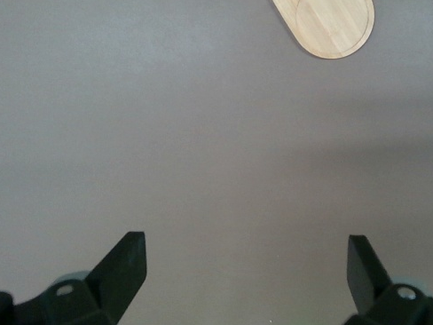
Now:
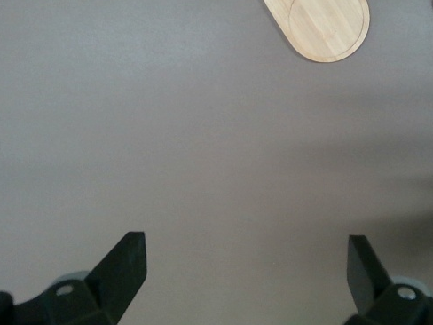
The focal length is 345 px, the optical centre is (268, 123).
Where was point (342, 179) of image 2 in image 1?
[346, 174]
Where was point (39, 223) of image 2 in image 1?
[49, 214]
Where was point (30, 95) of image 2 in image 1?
[43, 88]
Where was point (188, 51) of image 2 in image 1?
[197, 47]
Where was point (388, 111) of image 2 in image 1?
[391, 107]
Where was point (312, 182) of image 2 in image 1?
[317, 176]
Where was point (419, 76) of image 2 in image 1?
[422, 73]
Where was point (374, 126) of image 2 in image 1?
[378, 122]
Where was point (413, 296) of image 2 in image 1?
on the gripper
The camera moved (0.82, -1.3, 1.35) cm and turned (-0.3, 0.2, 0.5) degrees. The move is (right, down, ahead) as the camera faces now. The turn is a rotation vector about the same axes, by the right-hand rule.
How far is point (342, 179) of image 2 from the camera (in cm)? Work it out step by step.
In image 1: (346, 174)
Lens distortion: small
Corrected for the turn = (346, 174) rotated by (0.3, -0.2, -0.5) degrees = (345, 171)
Parallax in y = 171 - 179 = -8 px, too small to triangulate
Depth by eye ~ 60.6 cm
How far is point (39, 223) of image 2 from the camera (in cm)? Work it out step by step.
In image 1: (49, 214)
Lens distortion: small
Corrected for the turn = (49, 214) rotated by (0.3, -0.2, -0.5) degrees = (48, 214)
Parallax in x = 48 - 39 = 9 px, too small to triangulate
Depth by eye ~ 60.9 cm
